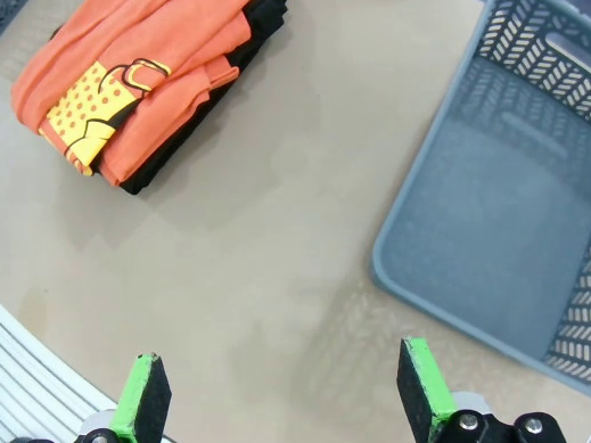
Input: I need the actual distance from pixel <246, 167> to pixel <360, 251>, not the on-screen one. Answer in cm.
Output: About 13.4 centimeters.
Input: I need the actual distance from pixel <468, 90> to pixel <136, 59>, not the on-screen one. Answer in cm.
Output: About 32.9 centimeters.
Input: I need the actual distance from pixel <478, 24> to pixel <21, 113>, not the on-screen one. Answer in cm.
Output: About 41.4 centimeters.
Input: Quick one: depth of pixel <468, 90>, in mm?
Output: About 399 millimeters.
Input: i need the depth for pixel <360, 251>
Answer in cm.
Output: About 37.5 centimeters.
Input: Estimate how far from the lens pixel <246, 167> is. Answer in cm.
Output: About 39.7 centimeters.
